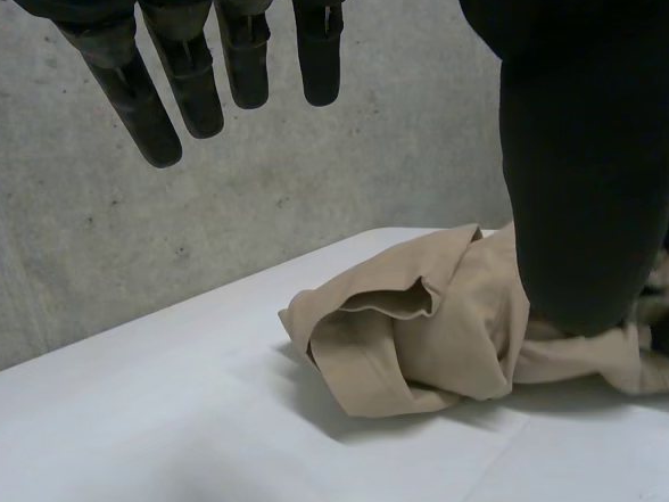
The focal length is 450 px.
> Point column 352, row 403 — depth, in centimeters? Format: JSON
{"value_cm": 32.6}
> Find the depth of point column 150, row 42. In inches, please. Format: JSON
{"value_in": 24.9}
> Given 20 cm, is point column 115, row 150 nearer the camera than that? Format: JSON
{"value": false}
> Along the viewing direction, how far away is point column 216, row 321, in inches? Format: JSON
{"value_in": 23.4}
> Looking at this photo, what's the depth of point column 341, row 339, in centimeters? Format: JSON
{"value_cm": 34.2}
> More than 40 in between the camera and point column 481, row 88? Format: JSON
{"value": true}
